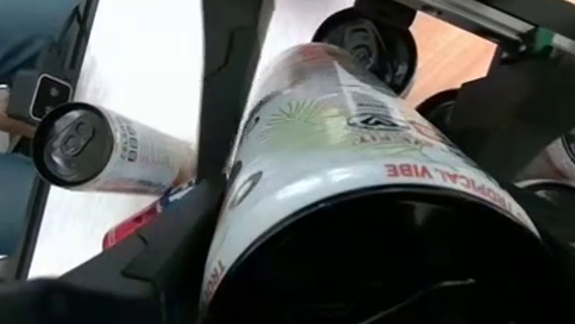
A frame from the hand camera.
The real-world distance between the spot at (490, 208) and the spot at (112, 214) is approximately 430 millimeters.
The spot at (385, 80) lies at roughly 225 millimeters from the camera.
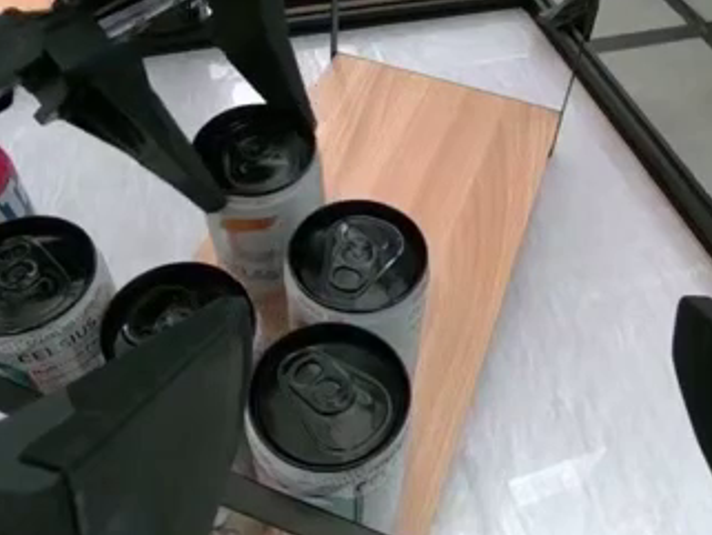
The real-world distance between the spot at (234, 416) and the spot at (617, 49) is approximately 2280 millimeters.
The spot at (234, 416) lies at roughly 98 millimeters from the camera.
